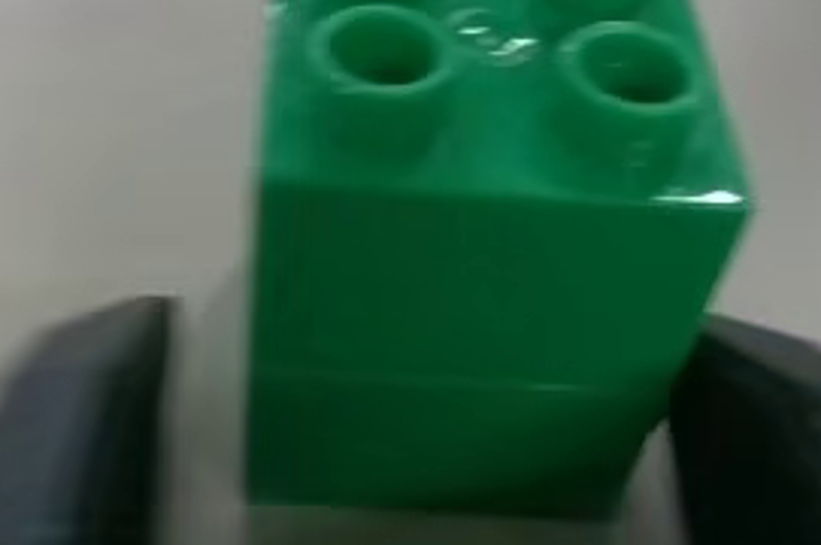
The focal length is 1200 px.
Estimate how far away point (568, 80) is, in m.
0.080
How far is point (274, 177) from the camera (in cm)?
7.8
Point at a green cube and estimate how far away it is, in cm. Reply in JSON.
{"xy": [501, 189], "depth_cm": 7.8}
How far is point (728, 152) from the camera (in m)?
0.081
